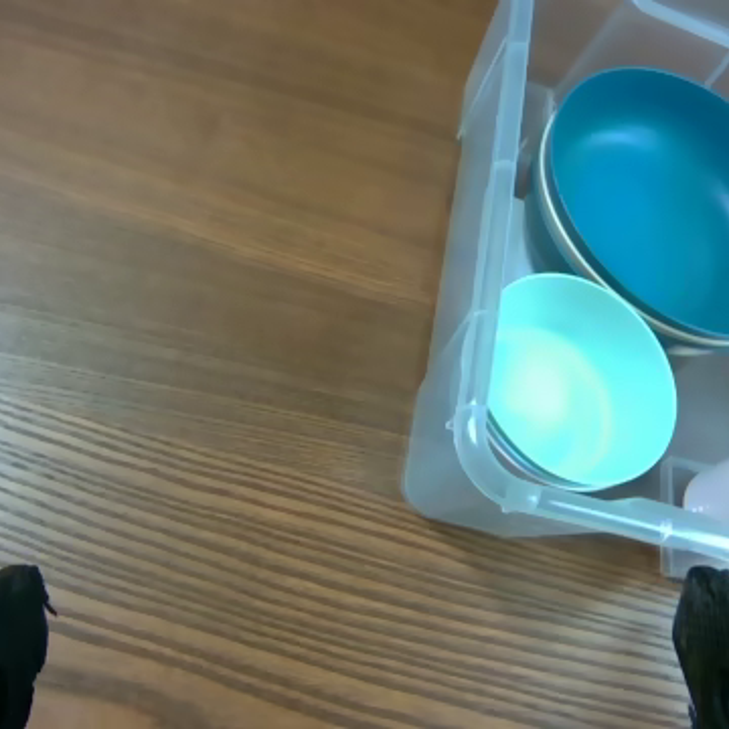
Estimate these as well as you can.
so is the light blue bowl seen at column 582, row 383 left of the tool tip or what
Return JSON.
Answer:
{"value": false}
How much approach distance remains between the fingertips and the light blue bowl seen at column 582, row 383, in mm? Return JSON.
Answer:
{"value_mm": 279}
